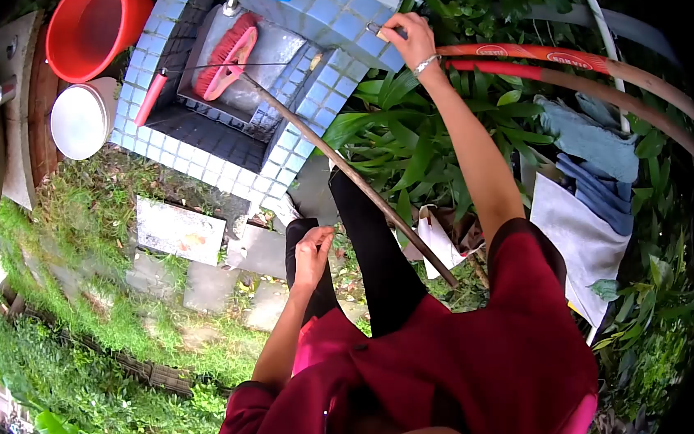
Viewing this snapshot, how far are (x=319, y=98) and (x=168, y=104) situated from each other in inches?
22.50

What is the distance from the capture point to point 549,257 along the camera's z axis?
0.669ft

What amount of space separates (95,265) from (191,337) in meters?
1.117

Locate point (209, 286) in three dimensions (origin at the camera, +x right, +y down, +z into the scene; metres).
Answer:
(-0.860, 0.434, 1.367)

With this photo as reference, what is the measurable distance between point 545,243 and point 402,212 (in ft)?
1.963

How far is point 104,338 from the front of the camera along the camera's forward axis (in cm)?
138.2

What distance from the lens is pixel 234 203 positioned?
1.058 m

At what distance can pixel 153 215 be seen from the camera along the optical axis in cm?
98.3

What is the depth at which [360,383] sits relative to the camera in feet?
0.681

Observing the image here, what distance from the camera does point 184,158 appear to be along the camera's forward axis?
59.4cm

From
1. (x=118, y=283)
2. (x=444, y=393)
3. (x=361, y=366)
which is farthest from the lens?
(x=118, y=283)

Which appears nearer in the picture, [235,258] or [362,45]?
[362,45]

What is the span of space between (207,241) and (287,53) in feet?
3.143

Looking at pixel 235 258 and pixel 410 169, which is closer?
pixel 410 169

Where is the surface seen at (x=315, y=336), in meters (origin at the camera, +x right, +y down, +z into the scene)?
(-0.064, 0.255, 0.492)

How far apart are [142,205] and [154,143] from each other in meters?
0.626

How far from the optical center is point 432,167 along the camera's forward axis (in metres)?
0.664

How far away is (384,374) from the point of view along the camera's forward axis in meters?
0.205

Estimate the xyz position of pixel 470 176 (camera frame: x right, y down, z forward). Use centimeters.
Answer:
(17.3, -5.8, 32.0)

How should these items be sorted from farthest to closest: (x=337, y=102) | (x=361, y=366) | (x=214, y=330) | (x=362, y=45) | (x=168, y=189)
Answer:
(x=214, y=330) → (x=168, y=189) → (x=337, y=102) → (x=362, y=45) → (x=361, y=366)

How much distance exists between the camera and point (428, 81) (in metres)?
0.316

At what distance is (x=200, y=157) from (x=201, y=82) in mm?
297

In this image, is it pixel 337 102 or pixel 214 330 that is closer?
pixel 337 102
